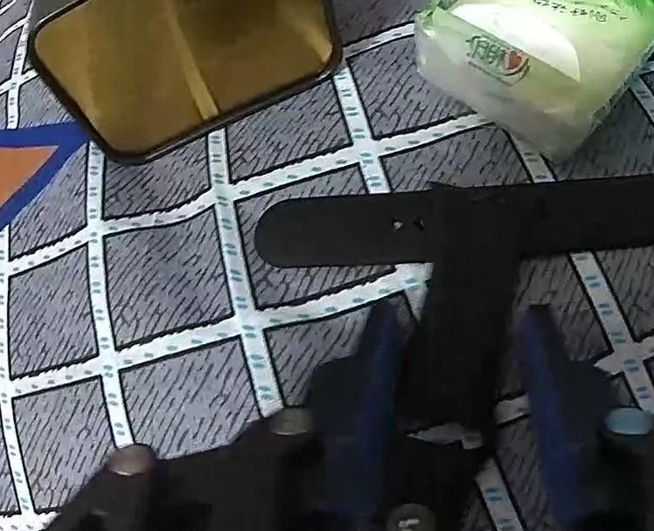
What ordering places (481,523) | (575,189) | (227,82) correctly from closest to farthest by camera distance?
1. (481,523)
2. (575,189)
3. (227,82)

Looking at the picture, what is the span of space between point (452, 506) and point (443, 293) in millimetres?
50

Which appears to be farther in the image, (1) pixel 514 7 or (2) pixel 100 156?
(2) pixel 100 156

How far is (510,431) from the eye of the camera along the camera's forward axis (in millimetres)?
113

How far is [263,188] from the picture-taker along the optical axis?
148 mm

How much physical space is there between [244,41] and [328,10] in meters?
0.025

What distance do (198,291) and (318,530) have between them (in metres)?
0.080

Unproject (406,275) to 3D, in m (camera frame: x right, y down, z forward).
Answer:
(0.019, 0.003, 0.131)

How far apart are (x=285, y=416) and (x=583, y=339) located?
0.239 feet

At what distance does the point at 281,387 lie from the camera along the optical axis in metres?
0.126

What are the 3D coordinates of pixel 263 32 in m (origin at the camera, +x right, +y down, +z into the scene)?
(-0.020, -0.062, 0.137)

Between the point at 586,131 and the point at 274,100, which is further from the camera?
the point at 274,100

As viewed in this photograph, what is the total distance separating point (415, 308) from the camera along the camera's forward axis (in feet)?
0.418

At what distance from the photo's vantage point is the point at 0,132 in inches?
7.03

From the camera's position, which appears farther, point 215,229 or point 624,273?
point 215,229

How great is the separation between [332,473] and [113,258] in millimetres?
99

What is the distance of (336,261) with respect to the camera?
0.445ft

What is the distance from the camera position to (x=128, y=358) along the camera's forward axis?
137mm

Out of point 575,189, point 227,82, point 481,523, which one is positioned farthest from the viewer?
point 227,82

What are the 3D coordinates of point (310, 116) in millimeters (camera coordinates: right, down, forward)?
(-6, -43, 155)

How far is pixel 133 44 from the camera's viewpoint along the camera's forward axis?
0.408 feet

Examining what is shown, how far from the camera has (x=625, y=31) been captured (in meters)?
0.121

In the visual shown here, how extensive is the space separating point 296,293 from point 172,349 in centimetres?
3.6
